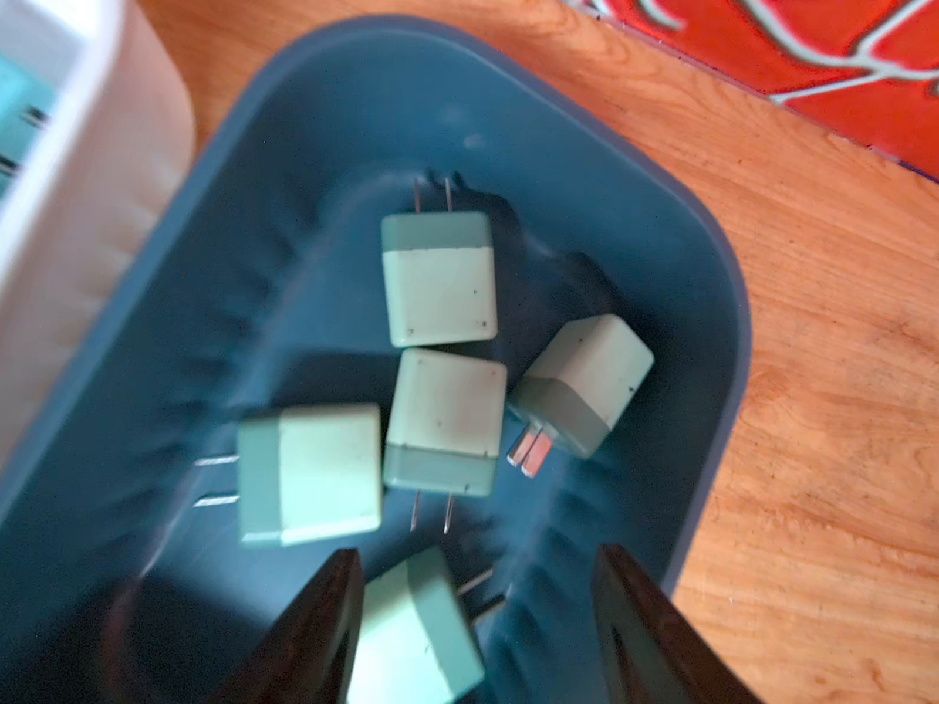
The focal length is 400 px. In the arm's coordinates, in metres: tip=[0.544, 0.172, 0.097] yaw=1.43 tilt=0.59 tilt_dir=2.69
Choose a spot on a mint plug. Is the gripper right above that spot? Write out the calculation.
Mint plug: pixel (414, 622)
Spot straight below the gripper: (444, 490)
Gap right in the image: about -0.012 m
Gap up in the image: about -0.034 m
Image right, in the arm's axes = (cos(yaw), sin(yaw)) = (cos(1.43), sin(1.43)) = (0.140, 0.990)
Image up, in the arm's axes = (-sin(yaw), cos(yaw)) = (-0.990, 0.140)
Move = gap right * image right + gap up * image up = -0.012 * (0.140, 0.990) + (-0.034) * (-0.990, 0.140) = (0.032, -0.017) m
New position = tip + move = (0.544, 0.172) + (0.032, -0.017) = (0.576, 0.155) m
Distance to move = sqrt(0.032^2 + (-0.017)^2) = 0.036 m
Lined up (within 0.02 m)? 0.036 >= 0.02, so no
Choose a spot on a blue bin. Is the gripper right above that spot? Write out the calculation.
Blue bin: pixel (713, 292)
Spot straight below the gripper: (444, 490)
Gap right in the image: about 0.083 m
Gap up in the image: about 0.070 m
Image right, in the arm's axes = (cos(yaw), sin(yaw)) = (cos(1.43), sin(1.43)) = (0.140, 0.990)
Image up, in the arm's axes = (-sin(yaw), cos(yaw)) = (-0.990, 0.140)
Move = gap right * image right + gap up * image up = 0.083 * (0.140, 0.990) + 0.070 * (-0.990, 0.140) = (-0.058, 0.092) m
New position = tip + move = (0.544, 0.172) + (-0.058, 0.092) = (0.486, 0.264) m
Distance to move = sqrt((-0.058)^2 + 0.092^2) = 0.109 m
Lined up (within 0.02 m)? 0.109 >= 0.02, so no
